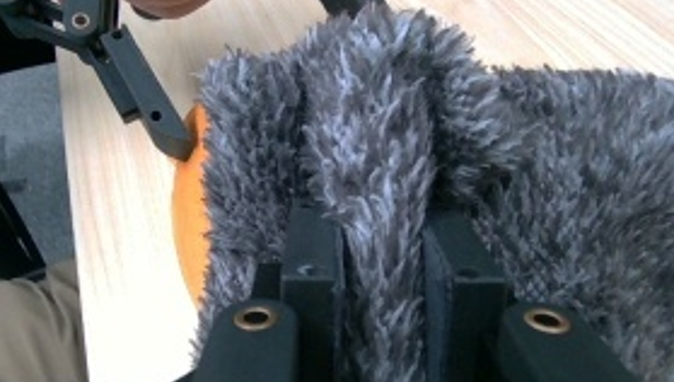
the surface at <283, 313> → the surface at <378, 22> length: 0.05 metres
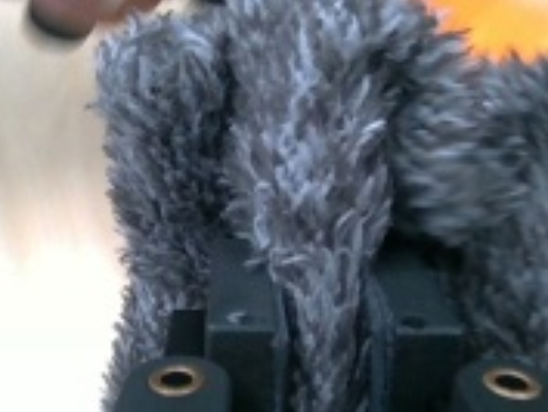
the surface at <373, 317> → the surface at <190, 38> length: 0.04 metres
